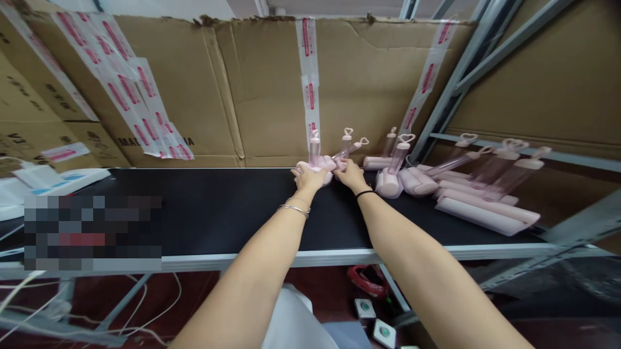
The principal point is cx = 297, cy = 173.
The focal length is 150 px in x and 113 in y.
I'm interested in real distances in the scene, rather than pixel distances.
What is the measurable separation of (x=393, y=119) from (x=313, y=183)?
0.401 metres

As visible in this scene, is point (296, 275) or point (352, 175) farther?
point (296, 275)

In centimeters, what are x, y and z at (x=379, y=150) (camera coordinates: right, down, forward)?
(29.0, -10.6, 54.4)

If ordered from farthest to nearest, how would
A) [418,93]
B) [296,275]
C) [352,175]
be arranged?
[296,275]
[418,93]
[352,175]

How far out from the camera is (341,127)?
1.616 feet

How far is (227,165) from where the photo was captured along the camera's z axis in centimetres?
55.8

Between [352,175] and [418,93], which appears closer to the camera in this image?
[352,175]

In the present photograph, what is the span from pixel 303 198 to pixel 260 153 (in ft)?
1.130

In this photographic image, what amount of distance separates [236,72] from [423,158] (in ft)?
2.301

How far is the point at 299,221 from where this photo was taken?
0.246 meters

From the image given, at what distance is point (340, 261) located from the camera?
0.799ft

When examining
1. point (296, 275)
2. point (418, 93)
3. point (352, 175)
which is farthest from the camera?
point (296, 275)

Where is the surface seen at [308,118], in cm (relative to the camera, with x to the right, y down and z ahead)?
(3.5, -22.6, 47.6)

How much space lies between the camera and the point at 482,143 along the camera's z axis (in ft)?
1.243

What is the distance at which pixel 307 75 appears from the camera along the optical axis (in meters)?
0.407

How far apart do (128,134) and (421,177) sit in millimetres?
857

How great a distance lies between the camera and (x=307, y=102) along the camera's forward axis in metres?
0.448

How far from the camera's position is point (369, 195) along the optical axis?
30.9cm

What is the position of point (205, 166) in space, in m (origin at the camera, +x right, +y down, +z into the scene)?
(-0.332, -0.033, 0.558)

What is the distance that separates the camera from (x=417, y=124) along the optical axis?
502 millimetres

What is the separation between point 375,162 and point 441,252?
39.3 centimetres

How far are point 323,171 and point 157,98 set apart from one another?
52.5 centimetres
